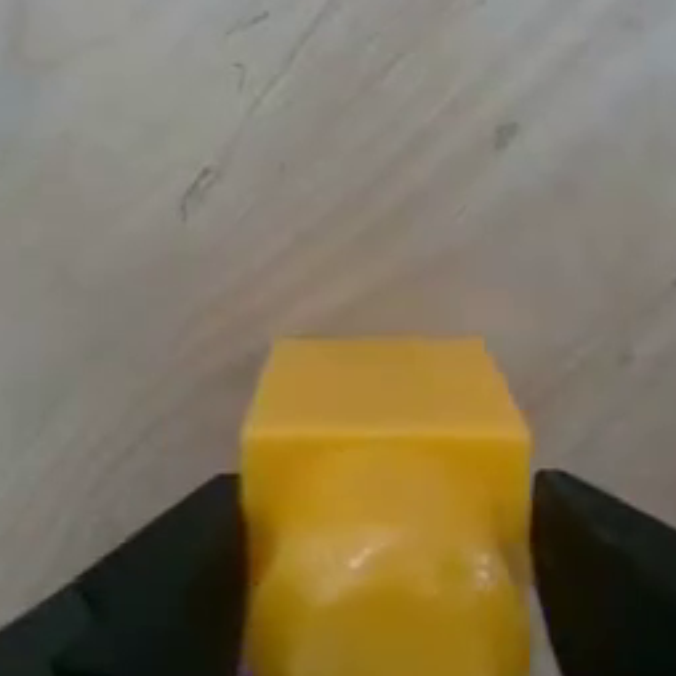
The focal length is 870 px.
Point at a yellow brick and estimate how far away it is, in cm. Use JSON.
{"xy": [381, 538], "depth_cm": 8.0}
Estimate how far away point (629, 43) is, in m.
0.11
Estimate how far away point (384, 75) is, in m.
0.12
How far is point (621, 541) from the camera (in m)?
0.08
